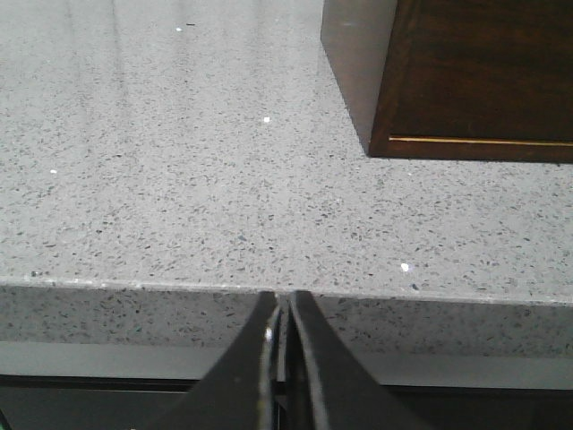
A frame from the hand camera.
Q1. How far does the dark wood chest near [474, 81] sit from the spot at [528, 213]? Use inches. Just the number.
A1. 3.1

Q2. What depth would a depth sensor at the camera report for the spot at [416, 106]? Use inches. Just the number.
A2. 10.3

